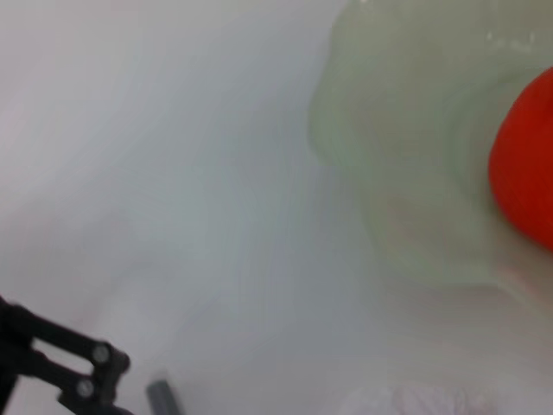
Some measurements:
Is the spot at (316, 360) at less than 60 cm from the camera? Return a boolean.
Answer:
true
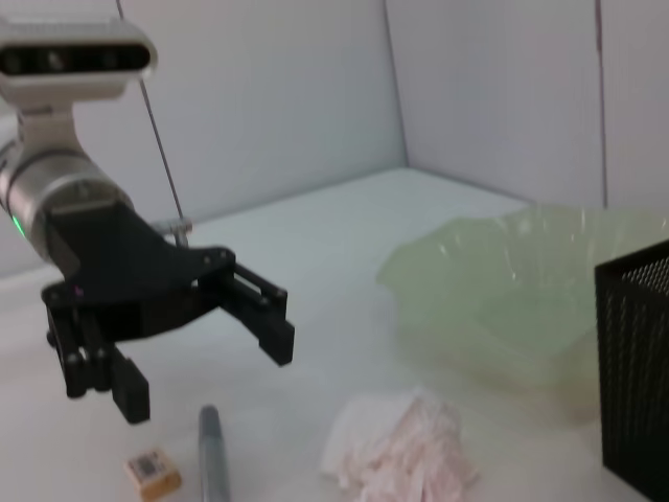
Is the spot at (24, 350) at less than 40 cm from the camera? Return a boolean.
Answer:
false
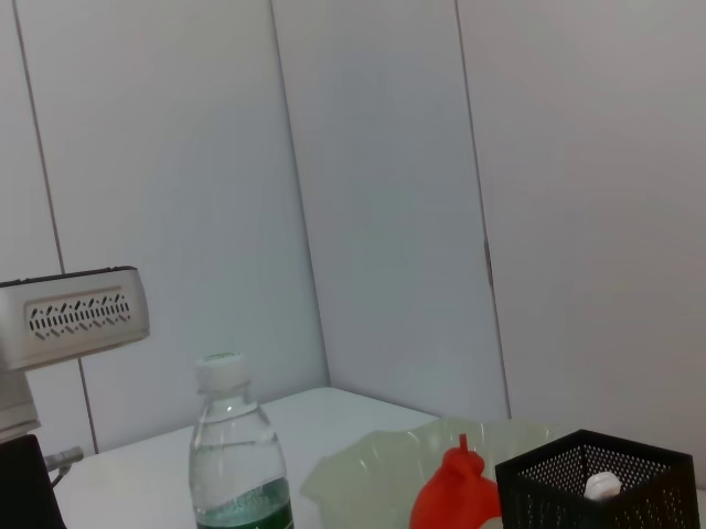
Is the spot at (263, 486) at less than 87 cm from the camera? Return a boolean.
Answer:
true
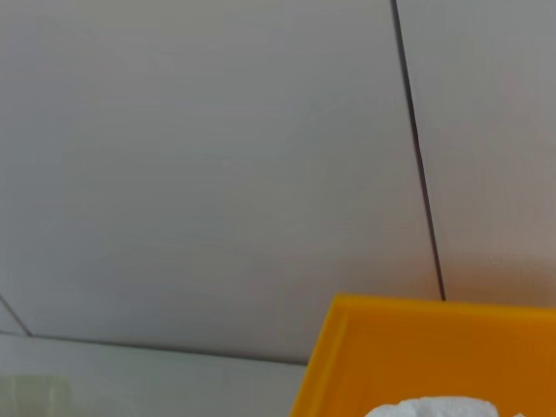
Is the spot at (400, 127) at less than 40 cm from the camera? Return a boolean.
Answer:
true
